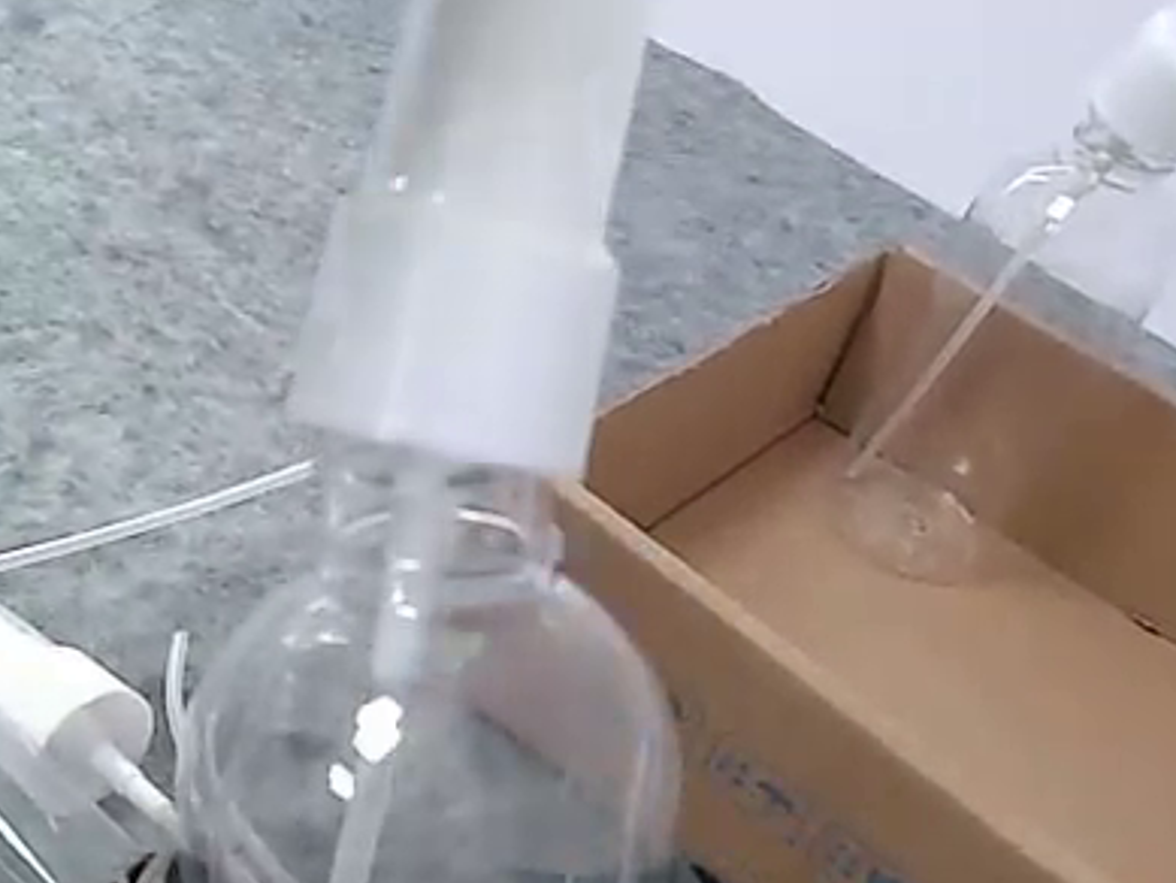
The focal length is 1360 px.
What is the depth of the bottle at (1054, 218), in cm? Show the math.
Real span ≈ 4.0 cm
Endpoints: (988, 183), (1164, 277)
Span in the image = sqrt((1164 - 988)^2 + (277 - 183)^2) = 200 px
Distance from the camera = focal length * real span / span in the image = 1360 * 4.0 / 200 = 27.2 cm
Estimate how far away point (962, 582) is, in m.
0.317
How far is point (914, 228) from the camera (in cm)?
45.9
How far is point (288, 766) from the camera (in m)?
0.114
